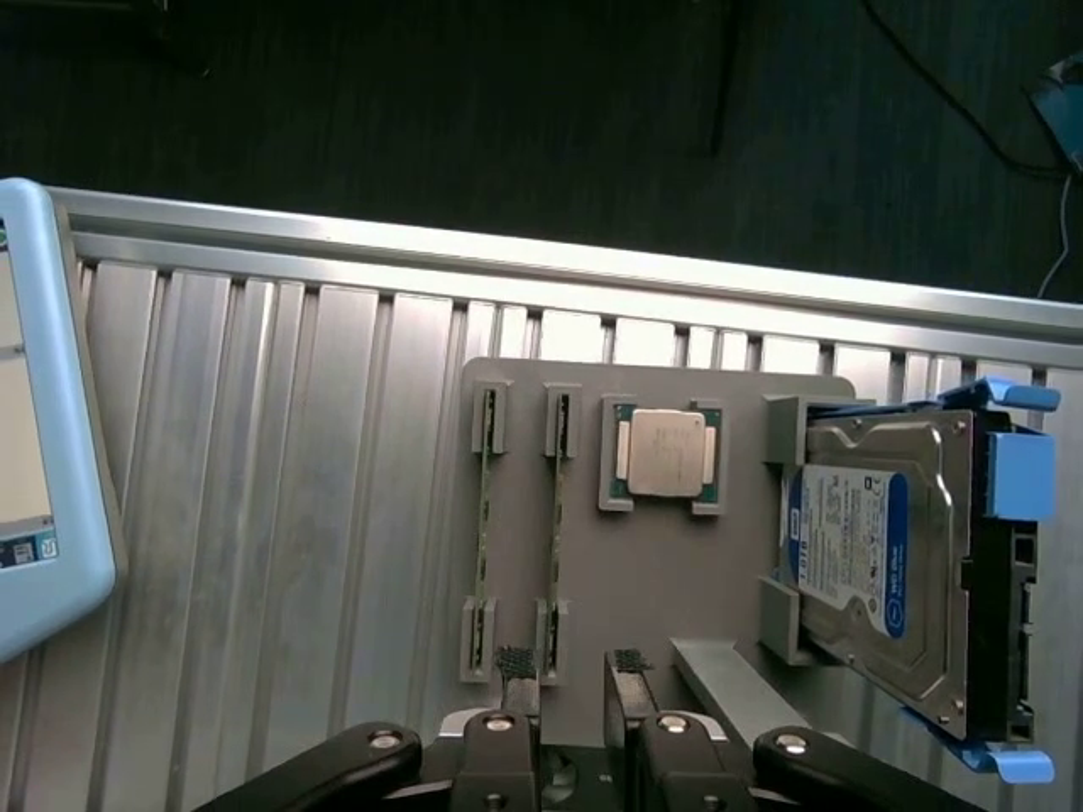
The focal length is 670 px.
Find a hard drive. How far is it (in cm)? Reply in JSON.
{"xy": [911, 582], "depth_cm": 22.8}
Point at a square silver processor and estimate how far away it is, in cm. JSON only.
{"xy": [667, 438], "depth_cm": 33.4}
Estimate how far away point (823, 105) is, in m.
1.257
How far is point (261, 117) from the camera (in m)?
1.199
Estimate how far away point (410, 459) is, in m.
0.351
